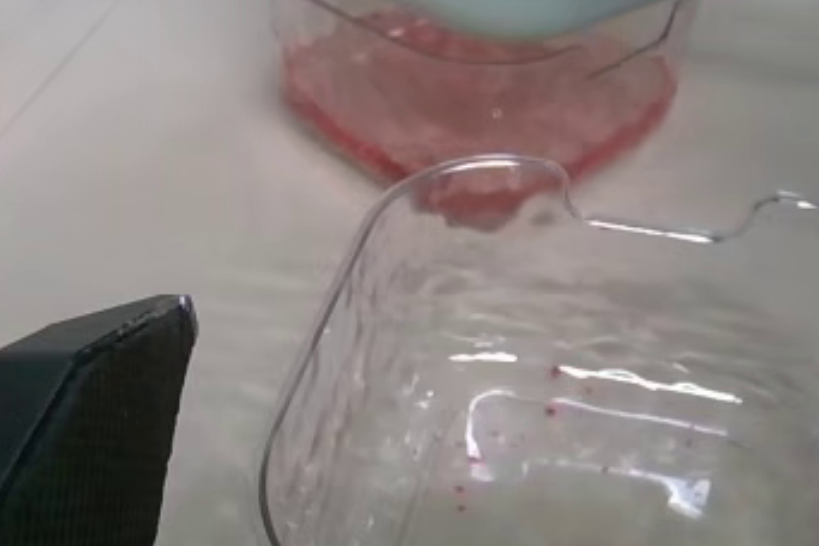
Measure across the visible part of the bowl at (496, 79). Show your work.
Actual span: about 16.0 cm
Endpoints: (281, 48), (668, 104)
Span in the image = sqrt((668 - 281)^2 + (104 - 48)^2) = 391 px
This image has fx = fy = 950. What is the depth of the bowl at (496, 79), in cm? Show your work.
Depth = focal length * actual span / span in the image = 950 * 16.0 / 391 = 38.9 cm
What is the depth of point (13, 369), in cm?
7.3
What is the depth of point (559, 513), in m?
0.265
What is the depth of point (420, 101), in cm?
35.2
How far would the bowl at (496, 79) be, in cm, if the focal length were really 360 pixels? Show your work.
Depth = focal length * actual span / span in the image = 360 * 16.0 / 391 = 14.7 cm
